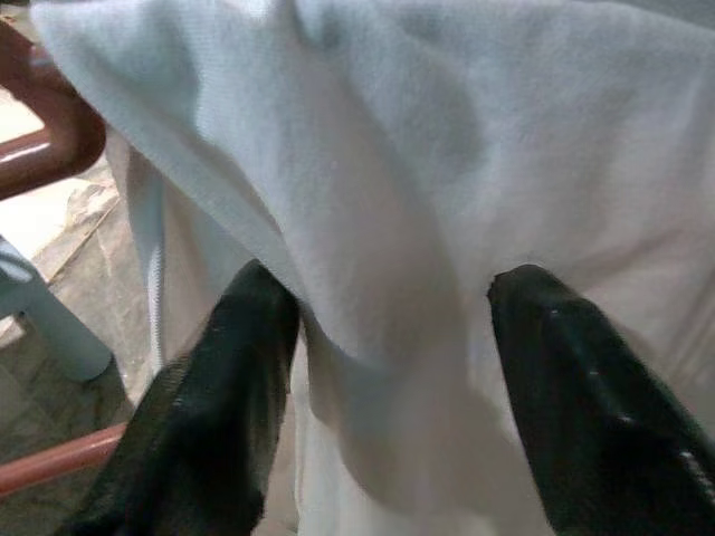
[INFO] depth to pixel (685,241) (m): 0.103
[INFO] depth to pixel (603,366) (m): 0.063
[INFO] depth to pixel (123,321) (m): 0.948
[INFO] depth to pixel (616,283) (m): 0.107
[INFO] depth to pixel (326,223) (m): 0.072
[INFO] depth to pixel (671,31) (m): 0.080
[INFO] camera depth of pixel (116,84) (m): 0.061
